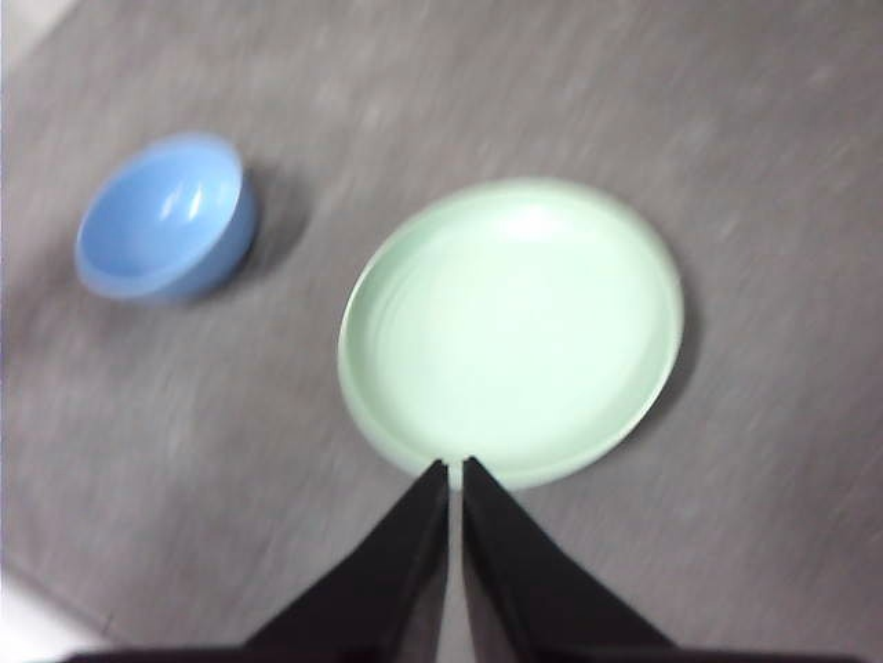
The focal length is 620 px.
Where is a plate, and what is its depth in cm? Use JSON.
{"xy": [511, 330], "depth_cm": 38.1}
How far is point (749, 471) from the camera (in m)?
0.312
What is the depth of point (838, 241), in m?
0.355
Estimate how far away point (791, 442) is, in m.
0.313
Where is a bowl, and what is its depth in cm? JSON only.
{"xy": [163, 216], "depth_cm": 50.6}
